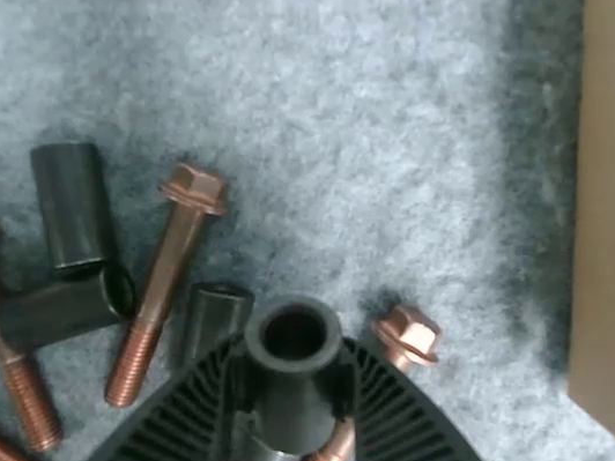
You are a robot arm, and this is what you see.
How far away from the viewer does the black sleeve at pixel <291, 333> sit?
In camera coordinates, the black sleeve at pixel <291, 333> has a depth of 116 mm.
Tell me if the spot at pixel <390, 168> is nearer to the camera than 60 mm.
nope
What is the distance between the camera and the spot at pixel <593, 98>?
The distance from the camera to the spot at pixel <593, 98> is 127 mm.
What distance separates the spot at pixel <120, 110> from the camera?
The estimated depth of the spot at pixel <120, 110> from the camera is 157 mm.
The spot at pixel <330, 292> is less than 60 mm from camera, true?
nope
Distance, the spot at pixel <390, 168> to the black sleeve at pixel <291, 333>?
A string stretched from the spot at pixel <390, 168> to the black sleeve at pixel <291, 333> would measure 58 mm.
